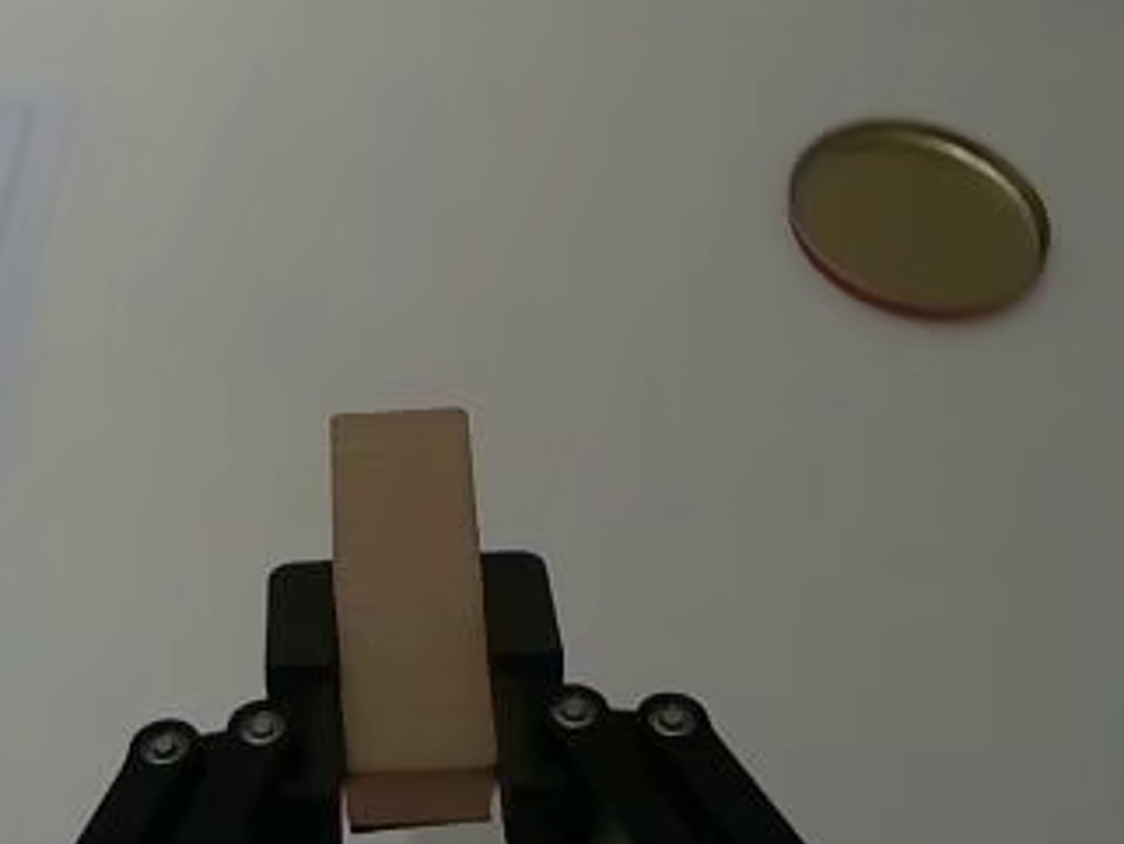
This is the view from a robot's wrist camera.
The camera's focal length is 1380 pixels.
How wide does the hand have to open to take the gold lid (centimeters)? -> 6.5 centimetres.
From where this photo was taken, how far away is the gold lid (centimeters)? -> 35.1 centimetres.
